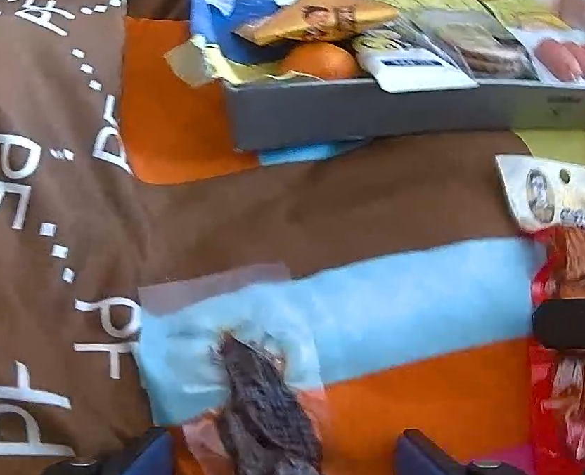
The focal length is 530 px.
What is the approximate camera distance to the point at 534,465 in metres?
0.158

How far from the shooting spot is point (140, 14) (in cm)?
30.6

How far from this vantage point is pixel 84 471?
92 millimetres

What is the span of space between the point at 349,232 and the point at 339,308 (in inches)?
1.58

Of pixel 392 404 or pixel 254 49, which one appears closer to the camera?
pixel 392 404

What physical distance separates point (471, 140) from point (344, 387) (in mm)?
142

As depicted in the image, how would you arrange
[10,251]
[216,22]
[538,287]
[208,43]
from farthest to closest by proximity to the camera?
[216,22]
[208,43]
[538,287]
[10,251]

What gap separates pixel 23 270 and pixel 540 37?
287 millimetres

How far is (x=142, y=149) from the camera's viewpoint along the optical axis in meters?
0.229

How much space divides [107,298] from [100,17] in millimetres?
145

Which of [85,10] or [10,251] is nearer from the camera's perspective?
[10,251]

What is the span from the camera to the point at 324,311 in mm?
180

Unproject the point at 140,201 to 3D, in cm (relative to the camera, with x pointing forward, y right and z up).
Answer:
(21.3, -6.3, 1.6)

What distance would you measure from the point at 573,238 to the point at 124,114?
0.213m

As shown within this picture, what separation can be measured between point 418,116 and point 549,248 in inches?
3.28

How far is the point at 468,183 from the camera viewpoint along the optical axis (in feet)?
0.751

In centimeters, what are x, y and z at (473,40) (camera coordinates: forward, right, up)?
(23.3, 8.6, 9.8)

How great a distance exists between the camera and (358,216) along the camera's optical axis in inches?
8.51

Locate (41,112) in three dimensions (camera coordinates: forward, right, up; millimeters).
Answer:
(182, -95, 51)

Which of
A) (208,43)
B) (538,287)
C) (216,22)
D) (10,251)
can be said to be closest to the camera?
(10,251)

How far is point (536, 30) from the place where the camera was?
0.278m

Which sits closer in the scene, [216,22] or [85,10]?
[85,10]

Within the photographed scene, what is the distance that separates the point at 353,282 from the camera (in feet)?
0.621
